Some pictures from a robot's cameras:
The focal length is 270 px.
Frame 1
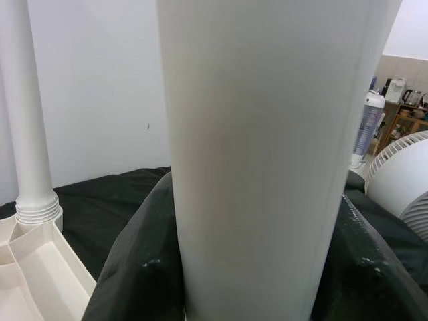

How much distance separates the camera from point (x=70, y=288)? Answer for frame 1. about 368 millimeters
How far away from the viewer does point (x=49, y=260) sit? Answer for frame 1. about 389 millimeters
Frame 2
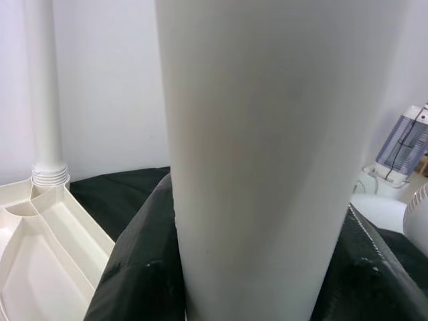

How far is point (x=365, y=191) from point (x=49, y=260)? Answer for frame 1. about 721 millimeters
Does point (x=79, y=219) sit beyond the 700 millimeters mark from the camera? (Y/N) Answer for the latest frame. N
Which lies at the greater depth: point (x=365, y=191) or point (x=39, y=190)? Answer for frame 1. point (x=365, y=191)
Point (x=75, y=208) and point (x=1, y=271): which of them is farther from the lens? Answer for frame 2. point (x=75, y=208)
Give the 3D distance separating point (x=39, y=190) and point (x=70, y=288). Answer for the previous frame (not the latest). about 139 millimeters
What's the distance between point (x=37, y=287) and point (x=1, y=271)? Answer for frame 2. about 50 millimeters
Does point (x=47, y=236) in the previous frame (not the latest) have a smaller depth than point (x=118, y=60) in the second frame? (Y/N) Y
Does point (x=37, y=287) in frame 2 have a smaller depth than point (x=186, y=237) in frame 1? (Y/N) N
